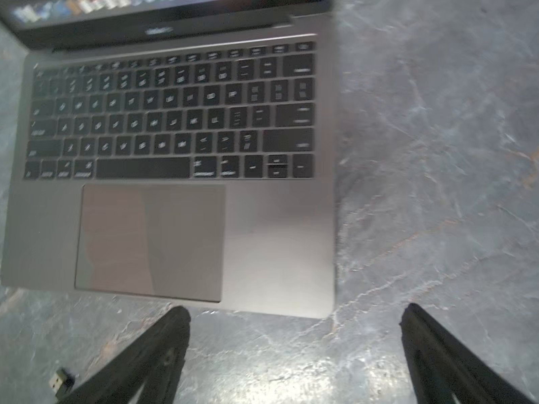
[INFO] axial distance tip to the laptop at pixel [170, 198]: 11.4 centimetres
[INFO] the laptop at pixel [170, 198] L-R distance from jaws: left by 11.1 centimetres
